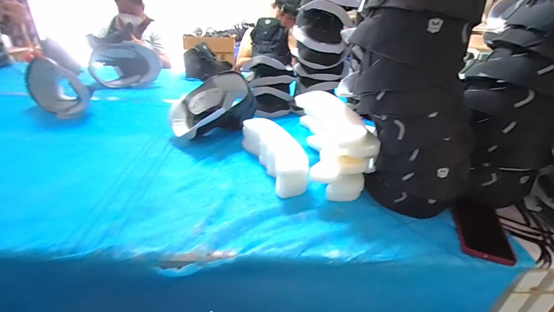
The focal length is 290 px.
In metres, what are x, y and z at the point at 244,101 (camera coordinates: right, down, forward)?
(-0.092, -0.153, 0.805)

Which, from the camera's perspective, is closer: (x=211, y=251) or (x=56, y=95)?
(x=211, y=251)

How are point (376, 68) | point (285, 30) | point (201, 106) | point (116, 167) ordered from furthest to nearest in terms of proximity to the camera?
point (285, 30) > point (201, 106) > point (116, 167) > point (376, 68)

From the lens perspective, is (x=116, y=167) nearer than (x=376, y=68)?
No

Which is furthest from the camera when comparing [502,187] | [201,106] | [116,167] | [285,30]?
[285,30]

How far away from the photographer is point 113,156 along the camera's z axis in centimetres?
73.8

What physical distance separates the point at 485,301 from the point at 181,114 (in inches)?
32.02

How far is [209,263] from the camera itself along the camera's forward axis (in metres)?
0.462

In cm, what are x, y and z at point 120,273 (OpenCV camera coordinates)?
(-27.0, 20.2, 49.5)

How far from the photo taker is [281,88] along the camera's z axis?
1035mm

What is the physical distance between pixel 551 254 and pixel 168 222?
2.201ft

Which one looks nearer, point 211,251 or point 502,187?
point 211,251

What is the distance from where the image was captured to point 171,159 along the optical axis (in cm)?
73.2

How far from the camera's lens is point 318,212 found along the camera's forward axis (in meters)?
0.555

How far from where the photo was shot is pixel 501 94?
0.503 meters

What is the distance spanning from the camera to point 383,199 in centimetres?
56.5

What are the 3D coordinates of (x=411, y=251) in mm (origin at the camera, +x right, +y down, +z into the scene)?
(225, 161, 481)

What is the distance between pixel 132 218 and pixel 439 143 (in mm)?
563

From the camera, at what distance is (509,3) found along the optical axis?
55.7 cm

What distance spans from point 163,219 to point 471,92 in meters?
0.630

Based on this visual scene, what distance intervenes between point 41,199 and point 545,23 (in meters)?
0.942

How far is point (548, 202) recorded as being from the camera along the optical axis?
56.9 centimetres

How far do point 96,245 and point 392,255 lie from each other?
498mm
